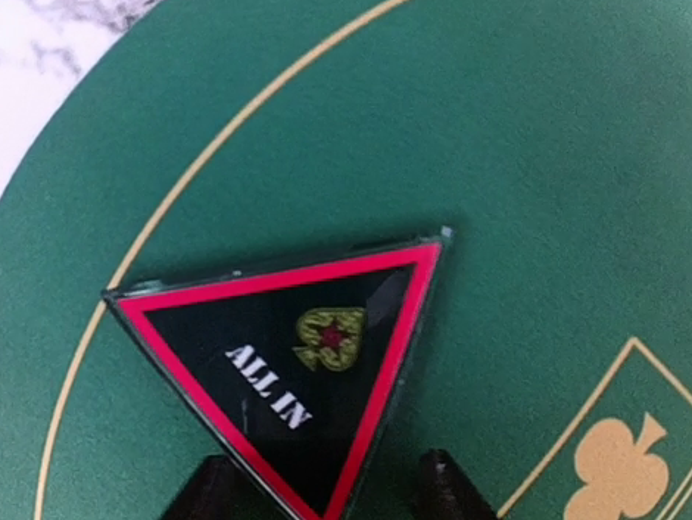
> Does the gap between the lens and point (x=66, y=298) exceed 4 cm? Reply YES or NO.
YES
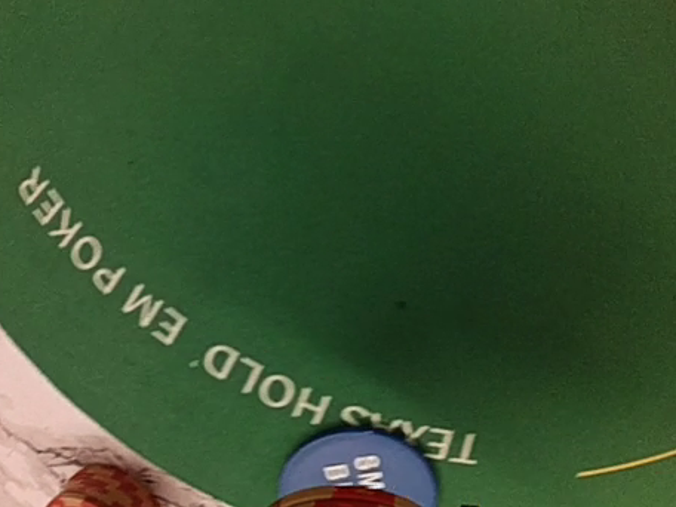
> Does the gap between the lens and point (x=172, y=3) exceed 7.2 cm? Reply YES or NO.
YES
